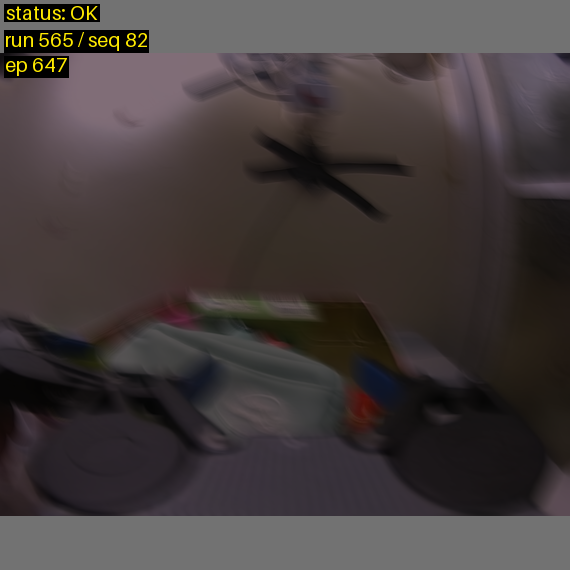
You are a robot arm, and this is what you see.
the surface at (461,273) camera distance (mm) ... 368
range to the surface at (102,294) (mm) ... 392
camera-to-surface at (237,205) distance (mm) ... 364
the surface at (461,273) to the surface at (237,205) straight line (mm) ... 381
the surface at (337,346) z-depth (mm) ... 359
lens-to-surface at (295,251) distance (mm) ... 382
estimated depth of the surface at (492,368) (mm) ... 328
